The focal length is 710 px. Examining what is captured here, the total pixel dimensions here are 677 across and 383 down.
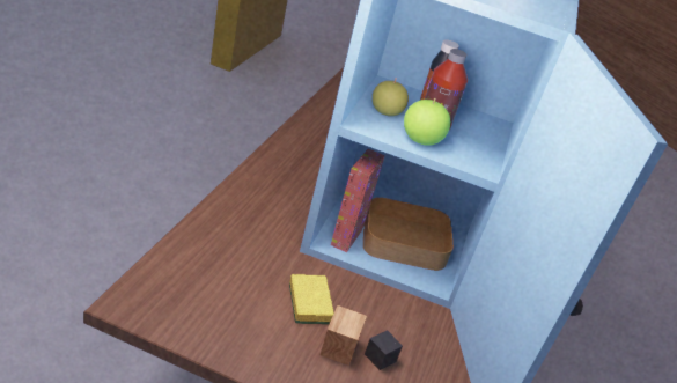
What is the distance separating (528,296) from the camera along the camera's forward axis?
3.393 ft

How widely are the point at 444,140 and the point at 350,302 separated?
0.339m

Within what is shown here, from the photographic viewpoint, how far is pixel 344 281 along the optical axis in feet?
4.396

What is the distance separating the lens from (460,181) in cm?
148.3

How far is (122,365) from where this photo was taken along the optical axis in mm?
1910

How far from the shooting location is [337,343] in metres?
1.152

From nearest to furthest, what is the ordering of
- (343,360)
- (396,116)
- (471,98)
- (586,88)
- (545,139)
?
(586,88), (545,139), (343,360), (396,116), (471,98)

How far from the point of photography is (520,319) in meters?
1.049

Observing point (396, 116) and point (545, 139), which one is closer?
point (545, 139)

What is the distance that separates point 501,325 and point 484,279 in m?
0.111

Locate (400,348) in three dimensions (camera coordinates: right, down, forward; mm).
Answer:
(105, 263, 1181)

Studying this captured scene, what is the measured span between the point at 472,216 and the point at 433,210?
0.092 m

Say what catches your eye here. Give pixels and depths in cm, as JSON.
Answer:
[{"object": "box", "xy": [357, 199], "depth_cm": 131.6}, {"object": "bottle", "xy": [449, 82], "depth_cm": 123.3}, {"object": "sponge", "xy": [310, 300], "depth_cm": 124.2}, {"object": "tray", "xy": [407, 231], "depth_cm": 148.0}]

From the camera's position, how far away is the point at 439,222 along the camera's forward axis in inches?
59.22

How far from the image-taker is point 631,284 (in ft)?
8.953

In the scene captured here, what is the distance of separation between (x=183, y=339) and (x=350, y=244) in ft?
1.262

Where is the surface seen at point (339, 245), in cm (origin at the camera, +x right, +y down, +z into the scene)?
(0.3, 10.6, 138.2)
